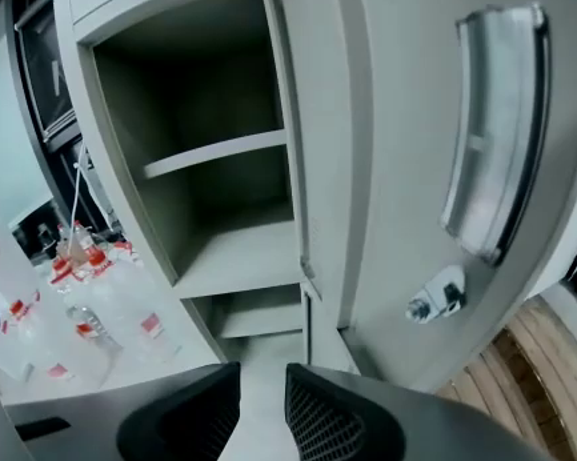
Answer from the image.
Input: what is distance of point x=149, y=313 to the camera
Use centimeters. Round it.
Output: Close to 58cm.
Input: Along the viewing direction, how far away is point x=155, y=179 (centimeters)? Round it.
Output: Looks like 34cm.
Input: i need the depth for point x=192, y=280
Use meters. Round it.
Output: It's roughly 0.34m from the lens.
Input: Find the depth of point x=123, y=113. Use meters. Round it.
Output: Roughly 0.25m from the viewpoint.
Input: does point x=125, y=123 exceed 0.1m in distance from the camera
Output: yes
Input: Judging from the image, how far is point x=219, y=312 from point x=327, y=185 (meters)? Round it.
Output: Approximately 0.52m.
